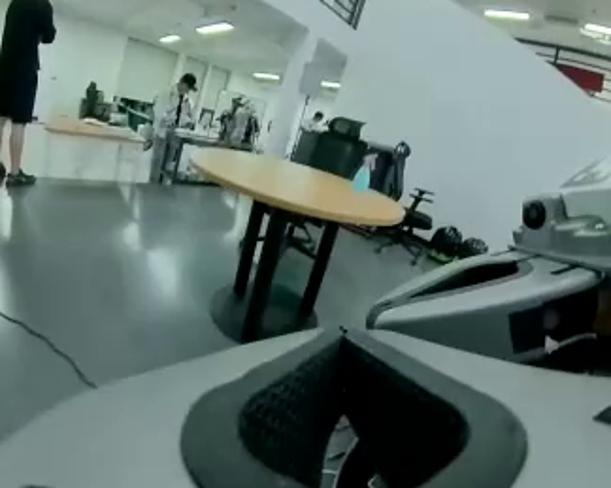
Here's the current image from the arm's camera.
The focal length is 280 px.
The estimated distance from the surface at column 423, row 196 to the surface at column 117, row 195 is 10.6 ft.
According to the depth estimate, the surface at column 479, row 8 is 16.5 ft from the camera.
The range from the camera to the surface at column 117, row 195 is 8.2 ft.
